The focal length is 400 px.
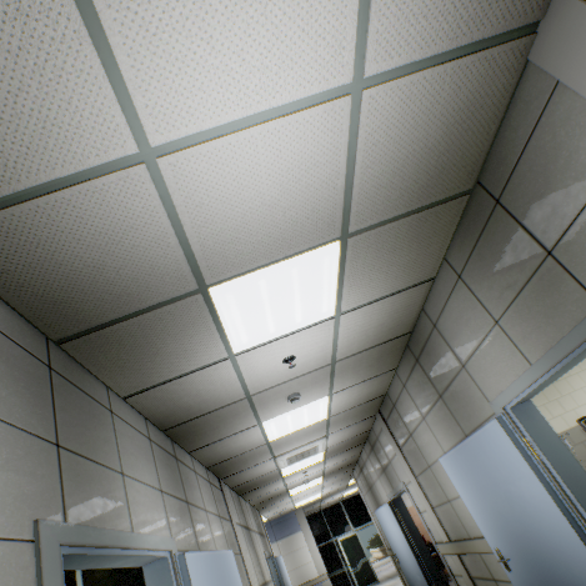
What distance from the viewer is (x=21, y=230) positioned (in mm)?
1769

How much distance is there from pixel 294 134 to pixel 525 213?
1.57 metres

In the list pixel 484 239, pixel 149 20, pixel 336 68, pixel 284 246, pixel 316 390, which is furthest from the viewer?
pixel 316 390

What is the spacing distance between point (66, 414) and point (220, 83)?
1.92 meters

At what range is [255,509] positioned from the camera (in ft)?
33.8

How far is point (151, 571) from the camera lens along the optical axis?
2.76m

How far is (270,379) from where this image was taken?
408 centimetres

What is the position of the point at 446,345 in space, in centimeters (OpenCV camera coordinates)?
(151, 54, 402)

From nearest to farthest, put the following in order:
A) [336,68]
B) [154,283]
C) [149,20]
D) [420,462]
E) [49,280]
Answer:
1. [149,20]
2. [336,68]
3. [49,280]
4. [154,283]
5. [420,462]

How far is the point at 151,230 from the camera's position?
2.07 m

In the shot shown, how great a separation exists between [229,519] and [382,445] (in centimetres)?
320

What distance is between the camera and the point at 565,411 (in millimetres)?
6832

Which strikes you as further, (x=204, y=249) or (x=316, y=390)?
(x=316, y=390)

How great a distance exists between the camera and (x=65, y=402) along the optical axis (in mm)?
2235

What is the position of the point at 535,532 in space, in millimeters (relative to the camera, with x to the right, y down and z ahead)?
(2056, 2051, 3348)

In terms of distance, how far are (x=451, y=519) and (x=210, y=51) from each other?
6154mm

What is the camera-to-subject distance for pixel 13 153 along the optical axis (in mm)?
1530

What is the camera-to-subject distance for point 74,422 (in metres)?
2.24

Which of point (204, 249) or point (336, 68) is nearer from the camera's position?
point (336, 68)

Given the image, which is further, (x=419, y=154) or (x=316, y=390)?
(x=316, y=390)

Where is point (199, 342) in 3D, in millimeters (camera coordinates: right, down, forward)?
(-731, 396, 3037)

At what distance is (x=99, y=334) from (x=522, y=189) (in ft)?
9.10

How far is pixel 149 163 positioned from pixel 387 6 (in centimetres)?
116
